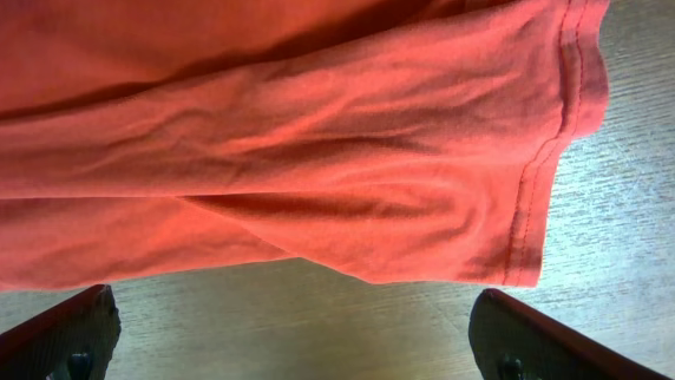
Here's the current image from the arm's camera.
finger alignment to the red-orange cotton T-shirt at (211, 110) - left 4 cm and up 2 cm
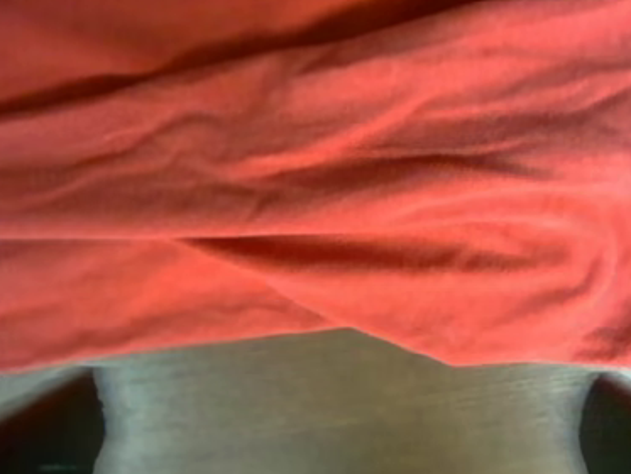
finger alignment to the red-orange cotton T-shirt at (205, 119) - left 5 cm and up 2 cm
